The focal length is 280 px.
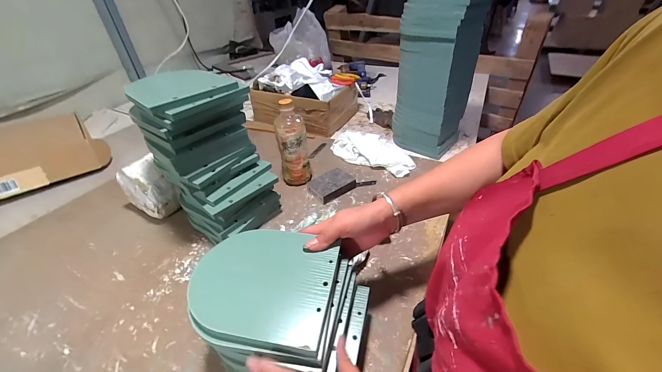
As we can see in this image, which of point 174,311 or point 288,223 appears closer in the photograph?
point 174,311

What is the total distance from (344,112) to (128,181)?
0.677m

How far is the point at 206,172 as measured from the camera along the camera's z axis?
1.648 feet

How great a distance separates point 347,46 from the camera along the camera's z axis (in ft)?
5.370

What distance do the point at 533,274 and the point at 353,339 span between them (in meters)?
0.233

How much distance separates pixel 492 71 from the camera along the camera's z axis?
120.5 centimetres

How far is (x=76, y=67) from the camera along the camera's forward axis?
115.5 centimetres

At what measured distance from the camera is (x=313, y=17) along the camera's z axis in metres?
1.177

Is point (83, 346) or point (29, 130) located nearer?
point (83, 346)

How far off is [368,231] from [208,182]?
1.020 ft

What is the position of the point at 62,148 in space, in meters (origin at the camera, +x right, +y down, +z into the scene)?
(-0.717, -0.101, 0.749)

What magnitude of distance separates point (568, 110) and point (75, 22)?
161.5 centimetres

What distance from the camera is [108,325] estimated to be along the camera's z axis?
1.443ft

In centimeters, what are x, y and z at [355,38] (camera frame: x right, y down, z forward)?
(15.4, -92.0, 174.8)

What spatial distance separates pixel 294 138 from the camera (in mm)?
630

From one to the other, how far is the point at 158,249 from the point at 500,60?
139.7cm

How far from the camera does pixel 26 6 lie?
40.00 inches

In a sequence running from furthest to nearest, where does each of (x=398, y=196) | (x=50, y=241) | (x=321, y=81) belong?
(x=321, y=81)
(x=50, y=241)
(x=398, y=196)

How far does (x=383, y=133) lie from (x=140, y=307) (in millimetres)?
767

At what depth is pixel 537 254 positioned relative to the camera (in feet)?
0.646

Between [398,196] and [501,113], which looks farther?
[501,113]

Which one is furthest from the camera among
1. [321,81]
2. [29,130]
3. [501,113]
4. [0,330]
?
[501,113]

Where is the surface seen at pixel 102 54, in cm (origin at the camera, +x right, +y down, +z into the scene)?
(-98.6, -56.8, 120.8)
